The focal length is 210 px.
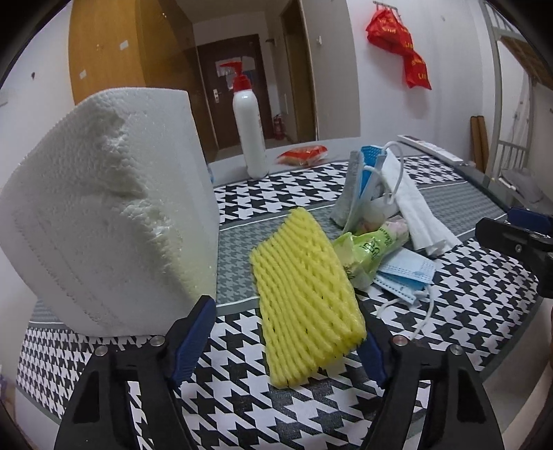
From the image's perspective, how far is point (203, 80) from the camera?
8.738 feet

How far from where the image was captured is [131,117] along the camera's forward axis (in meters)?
0.07

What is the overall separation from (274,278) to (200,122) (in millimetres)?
2910

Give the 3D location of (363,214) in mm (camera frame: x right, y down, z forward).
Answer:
(63, -19, 147)

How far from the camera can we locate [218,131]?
3301mm

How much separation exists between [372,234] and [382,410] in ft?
0.38

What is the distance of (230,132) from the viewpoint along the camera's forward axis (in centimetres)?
335.7

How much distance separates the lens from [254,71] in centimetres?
273.0

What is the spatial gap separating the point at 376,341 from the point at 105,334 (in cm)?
21.2

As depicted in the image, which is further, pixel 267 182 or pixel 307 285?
pixel 267 182

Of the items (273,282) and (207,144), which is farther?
(207,144)

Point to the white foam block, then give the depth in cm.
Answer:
(110,207), 7.3 cm

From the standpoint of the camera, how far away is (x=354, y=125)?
1.23 metres

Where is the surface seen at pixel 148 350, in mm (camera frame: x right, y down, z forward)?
(-51, 43, 65)

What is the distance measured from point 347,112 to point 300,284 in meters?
1.53

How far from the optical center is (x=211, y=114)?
10.131ft

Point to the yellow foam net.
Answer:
(304, 294)

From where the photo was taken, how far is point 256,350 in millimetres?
130

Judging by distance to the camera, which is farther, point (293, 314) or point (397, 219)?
point (397, 219)
